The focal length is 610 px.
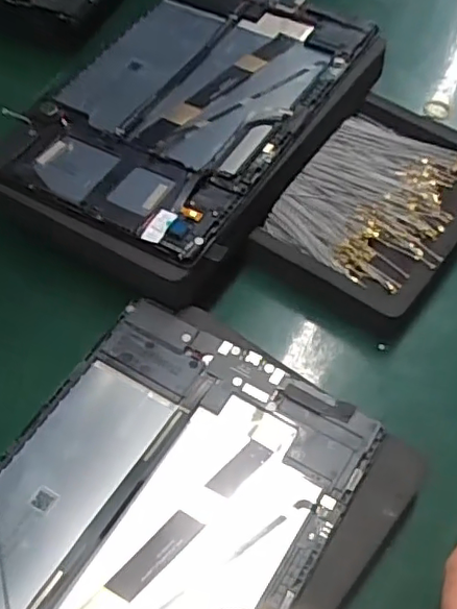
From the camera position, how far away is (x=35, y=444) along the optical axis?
11.33 inches

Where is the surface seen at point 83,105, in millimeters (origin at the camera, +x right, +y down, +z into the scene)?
(-89, -118, 397)

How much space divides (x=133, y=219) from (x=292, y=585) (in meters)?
0.204

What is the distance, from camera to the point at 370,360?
351 mm

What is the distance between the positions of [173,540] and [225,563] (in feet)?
0.083

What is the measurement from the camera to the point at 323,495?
10.78 inches

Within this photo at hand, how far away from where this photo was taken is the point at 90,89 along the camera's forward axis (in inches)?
16.16

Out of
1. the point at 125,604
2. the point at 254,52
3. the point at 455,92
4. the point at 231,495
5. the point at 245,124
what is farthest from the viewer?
the point at 455,92

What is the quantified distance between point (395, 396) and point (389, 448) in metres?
0.048

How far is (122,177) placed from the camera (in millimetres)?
361

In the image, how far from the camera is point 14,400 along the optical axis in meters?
0.329

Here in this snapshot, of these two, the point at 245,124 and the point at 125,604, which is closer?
the point at 125,604

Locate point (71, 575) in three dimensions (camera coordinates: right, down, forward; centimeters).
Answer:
(-6.8, 11.6, 24.8)

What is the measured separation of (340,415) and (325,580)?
8.0 cm

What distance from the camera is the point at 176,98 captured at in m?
0.402

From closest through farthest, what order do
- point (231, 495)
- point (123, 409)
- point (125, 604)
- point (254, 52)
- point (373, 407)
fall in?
point (125, 604) < point (231, 495) < point (123, 409) < point (373, 407) < point (254, 52)

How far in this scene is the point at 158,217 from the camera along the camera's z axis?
1.112 ft

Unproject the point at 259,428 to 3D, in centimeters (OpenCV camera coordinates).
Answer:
(1.5, 6.1, 29.3)

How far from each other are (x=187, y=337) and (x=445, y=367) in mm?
147

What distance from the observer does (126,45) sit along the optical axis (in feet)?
1.442

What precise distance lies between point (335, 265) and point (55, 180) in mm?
166

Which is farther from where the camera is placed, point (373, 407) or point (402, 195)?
point (402, 195)
